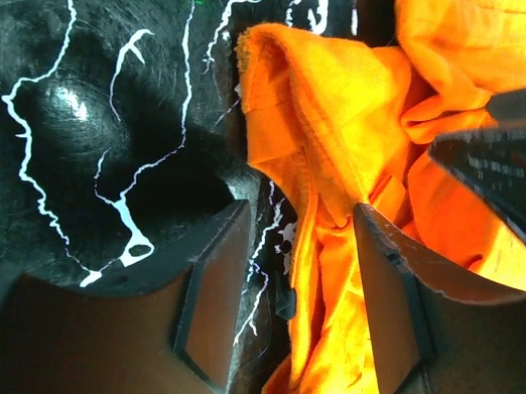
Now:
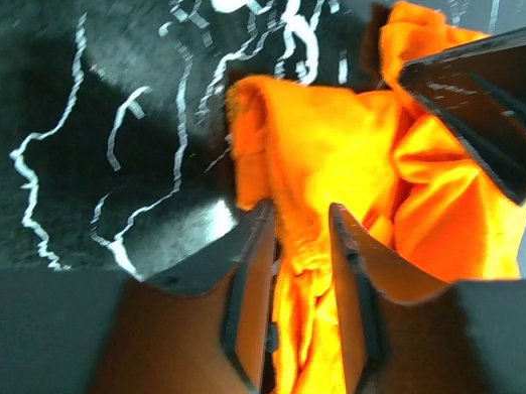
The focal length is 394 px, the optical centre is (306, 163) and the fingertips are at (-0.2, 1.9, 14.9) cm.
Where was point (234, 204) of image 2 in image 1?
[245, 162]
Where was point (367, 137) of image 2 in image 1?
[383, 93]
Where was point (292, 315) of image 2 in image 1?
[311, 281]
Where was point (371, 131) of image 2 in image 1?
[387, 87]
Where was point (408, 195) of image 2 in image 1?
[418, 157]
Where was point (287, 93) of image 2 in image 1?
[306, 42]
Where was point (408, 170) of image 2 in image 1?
[420, 132]
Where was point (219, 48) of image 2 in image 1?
out of view
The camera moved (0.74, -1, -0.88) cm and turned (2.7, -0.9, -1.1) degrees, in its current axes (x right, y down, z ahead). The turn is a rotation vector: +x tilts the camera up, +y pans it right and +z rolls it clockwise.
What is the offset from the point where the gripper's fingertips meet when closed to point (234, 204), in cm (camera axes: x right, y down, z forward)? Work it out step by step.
Match in image 1: (245, 162)
Lens distortion: small
With the camera's turn undone = (245, 162) rotated by (-2.7, 0.9, 1.1) degrees = (251, 179)
Parallax in y = 179 − 204 = -25 px
Pixels from centre = 179 − 163 = 16 px
Depth = (focal length × move down − pixels from centre × move ahead) ÷ parallax = (394 × (-1) − 16 × (-0.88)) ÷ (-25) = (-394 − (-14.08)) ÷ (-25) = -379.92 ÷ (-25) = 15.2 cm
Right of the camera = (x − centre x) × depth ÷ focal length = (234 − 306) × 15.2 ÷ 394 = -2.8 cm
Down from the camera = (y − centre y) × depth ÷ focal length = (204 − 163) × 15.2 ÷ 394 = 1.6 cm
From the fingertips = (right, down, depth) − fingertips = (-2.8, 1.6, 15.2) − (-0.2, 1.9, 14.9) = (-2.6, -0.3, 0.3) cm
Between the fingers? maybe
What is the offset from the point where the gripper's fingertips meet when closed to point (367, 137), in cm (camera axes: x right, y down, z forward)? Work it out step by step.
Match in image 1: (383, 93)
Lens distortion: small
With the camera's turn undone = (383, 93) rotated by (-2.7, 0.9, 1.1) degrees = (390, 113)
Parallax in y = 113 − 137 = -24 px
Pixels from centre = 113 − 163 = -50 px
Depth = (focal length × move down − pixels from centre × move ahead) ÷ parallax = (394 × (-1) − (-50) × (-0.88)) ÷ (-24) = (-394 − 44) ÷ (-24) = -438 ÷ (-24) = 18.2 cm
Right of the camera = (x − centre x) × depth ÷ focal length = (367 − 306) × 18.2 ÷ 394 = 2.8 cm
Down from the camera = (y − centre y) × depth ÷ focal length = (137 − 163) × 18.2 ÷ 394 = -1.2 cm
From the fingertips = (right, down, depth) − fingertips = (2.8, -1.2, 18.2) − (-0.2, 1.9, 14.9) = (3.0, -3.1, 3.3) cm
Between the fingers? no
